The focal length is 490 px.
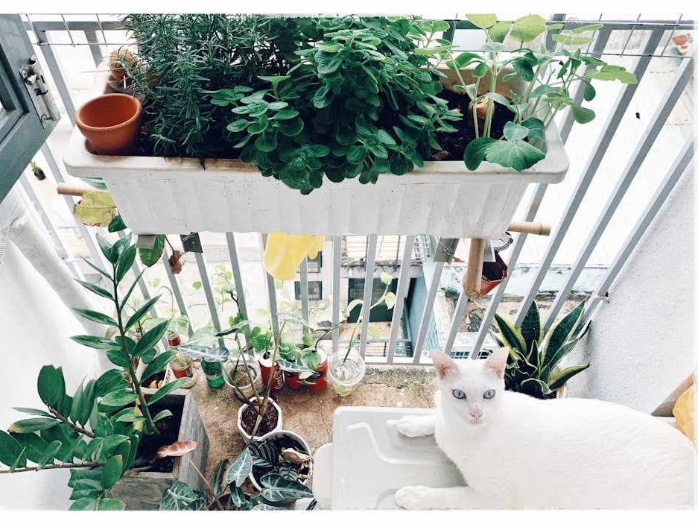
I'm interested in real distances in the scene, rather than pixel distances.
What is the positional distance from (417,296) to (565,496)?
63.7 inches

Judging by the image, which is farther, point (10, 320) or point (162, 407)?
point (162, 407)

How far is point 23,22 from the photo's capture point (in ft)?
2.69

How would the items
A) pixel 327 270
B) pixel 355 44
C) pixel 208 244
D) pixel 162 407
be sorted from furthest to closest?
1. pixel 208 244
2. pixel 327 270
3. pixel 162 407
4. pixel 355 44

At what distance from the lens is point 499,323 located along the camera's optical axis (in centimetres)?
151

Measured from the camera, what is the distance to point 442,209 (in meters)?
0.82

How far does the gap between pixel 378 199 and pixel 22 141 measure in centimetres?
63

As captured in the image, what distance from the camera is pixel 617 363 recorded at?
140 cm

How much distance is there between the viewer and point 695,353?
1054 mm

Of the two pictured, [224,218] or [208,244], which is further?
[208,244]

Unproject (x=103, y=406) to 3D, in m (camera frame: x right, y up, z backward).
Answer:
(-0.52, -0.30, -1.03)

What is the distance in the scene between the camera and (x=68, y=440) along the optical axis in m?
0.90

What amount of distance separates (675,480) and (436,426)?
426mm

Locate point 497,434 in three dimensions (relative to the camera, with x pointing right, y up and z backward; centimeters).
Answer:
(30, -35, -101)

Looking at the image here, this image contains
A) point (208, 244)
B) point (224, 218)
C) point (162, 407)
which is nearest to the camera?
point (224, 218)

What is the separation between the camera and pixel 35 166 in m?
1.48

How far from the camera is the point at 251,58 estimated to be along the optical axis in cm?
72

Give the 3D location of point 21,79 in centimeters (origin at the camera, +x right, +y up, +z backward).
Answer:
(-55, 31, -82)

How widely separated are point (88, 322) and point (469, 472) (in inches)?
39.2

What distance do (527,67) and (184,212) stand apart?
1.90ft

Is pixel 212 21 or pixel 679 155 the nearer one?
pixel 212 21

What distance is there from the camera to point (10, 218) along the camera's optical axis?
94 cm

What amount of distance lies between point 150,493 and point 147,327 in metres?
0.42
